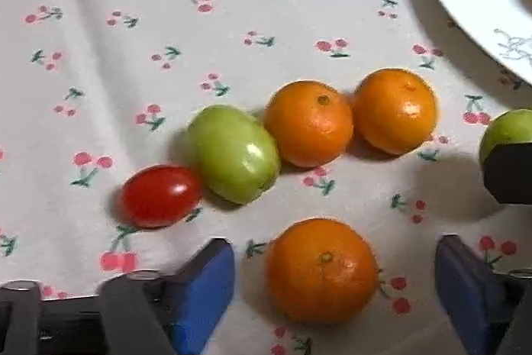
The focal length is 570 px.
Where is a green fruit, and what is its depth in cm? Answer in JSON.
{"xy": [237, 162], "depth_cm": 17.9}
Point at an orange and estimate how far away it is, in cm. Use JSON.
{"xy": [322, 272], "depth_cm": 15.5}
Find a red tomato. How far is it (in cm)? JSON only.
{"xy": [166, 192], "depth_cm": 17.4}
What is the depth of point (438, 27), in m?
0.269
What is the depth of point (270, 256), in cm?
16.3
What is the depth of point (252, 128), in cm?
18.5
